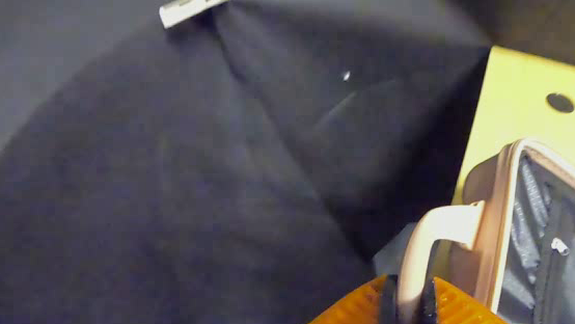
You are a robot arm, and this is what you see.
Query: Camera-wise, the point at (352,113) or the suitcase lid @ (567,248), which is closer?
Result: Looks like the suitcase lid @ (567,248).
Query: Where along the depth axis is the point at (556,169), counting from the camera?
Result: That's 0.188 meters.
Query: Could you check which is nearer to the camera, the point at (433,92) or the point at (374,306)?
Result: The point at (374,306) is closer to the camera.
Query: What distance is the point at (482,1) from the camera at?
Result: 0.385 meters, roughly.
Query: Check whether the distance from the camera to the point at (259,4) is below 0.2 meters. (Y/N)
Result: N.
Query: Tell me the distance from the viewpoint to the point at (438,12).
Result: I'd say 0.445 meters.
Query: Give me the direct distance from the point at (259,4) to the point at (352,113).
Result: About 0.285 meters apart.
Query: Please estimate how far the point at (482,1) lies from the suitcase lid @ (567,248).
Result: The distance is about 0.421 meters.
